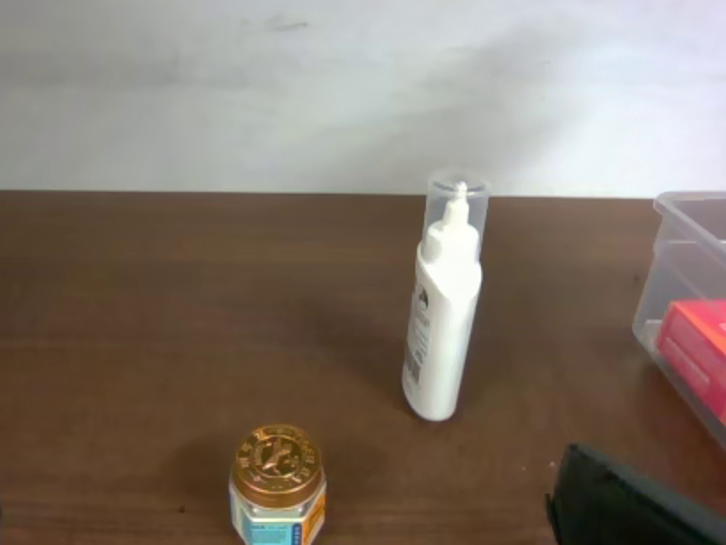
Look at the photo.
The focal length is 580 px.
Q: Jaw opening for the white squeeze bottle at (446, 316)? [millimeters] A rough figure will do. Reply in plain English.
A: The white squeeze bottle at (446, 316): about 33 millimeters.
Q: How far is the white squeeze bottle at (446, 316) to the small gold-lidded jar at (279, 485)? [millimeters] A rough figure will do. Reply in plain English.
A: About 123 millimeters apart.
Q: Could you check which is nearer to the camera, the white squeeze bottle at (446, 316) or the small gold-lidded jar at (279, 485)? Reply in plain English.
A: The small gold-lidded jar is closer to the camera.
